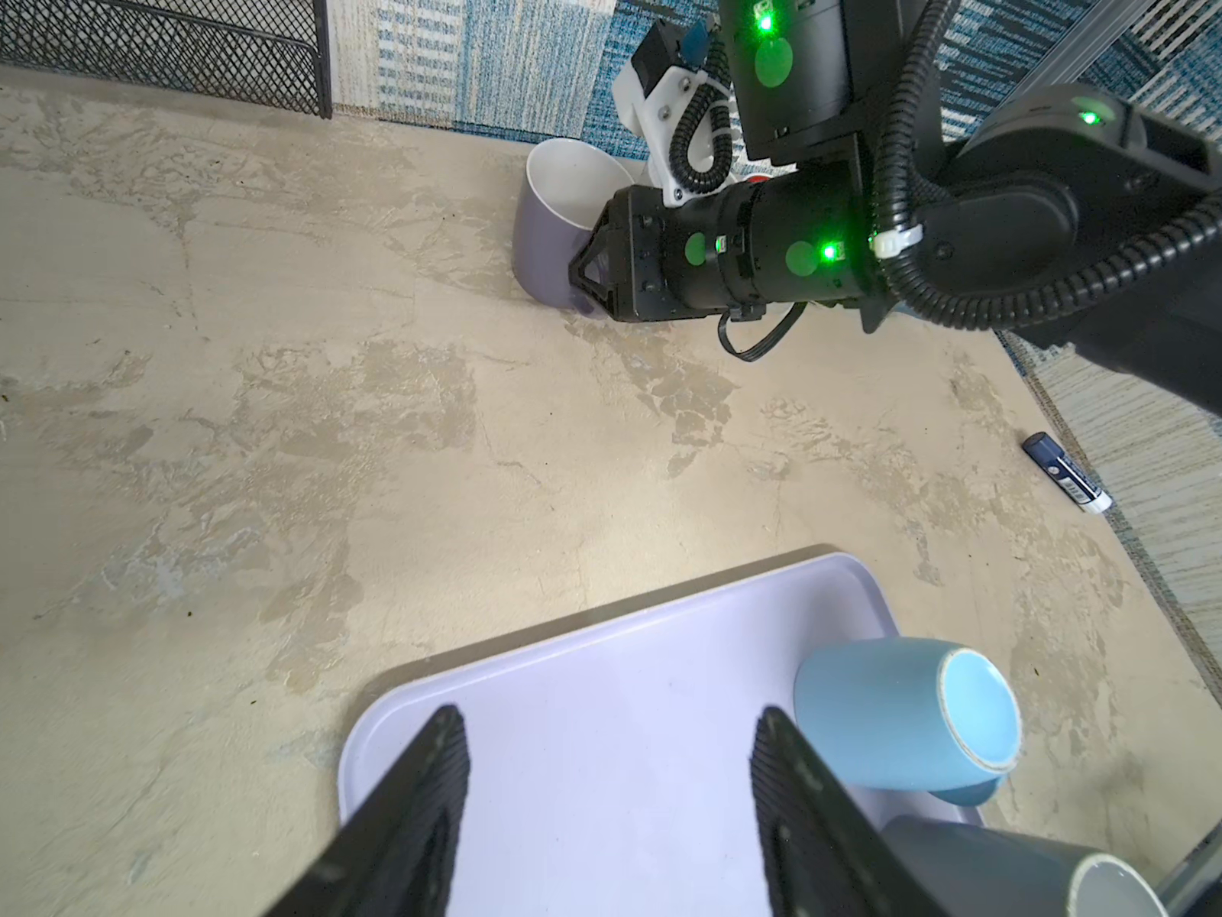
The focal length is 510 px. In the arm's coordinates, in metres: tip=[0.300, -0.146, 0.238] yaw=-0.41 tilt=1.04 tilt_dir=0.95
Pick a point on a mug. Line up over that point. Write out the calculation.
Mug: at (906, 704)
Going straight down, the gripper lands at: (472, 763)
Gap right in the picture ≈ 0.220 m
Gap up in the picture ≈ 0.023 m
Picture right, in the arm's axes = (cos(yaw), sin(yaw)) = (cos(-0.41), sin(-0.41)) = (0.917, -0.399)
Picture up, in the arm's axes = (-sin(yaw), cos(yaw)) = (0.399, 0.917)
Move = gap right × picture right + gap up × picture up = 0.220 × (0.917, -0.399) + 0.023 × (0.399, 0.917) = (0.211, -0.067) m
New position = tip + move = (0.300, -0.146) + (0.211, -0.067) = (0.511, -0.213) m
Distance to move = √(0.211² + (-0.067)²) = 0.221 m
Lined up to begin with (within 0.02 m)? 0.221 ≥ 0.02, so no
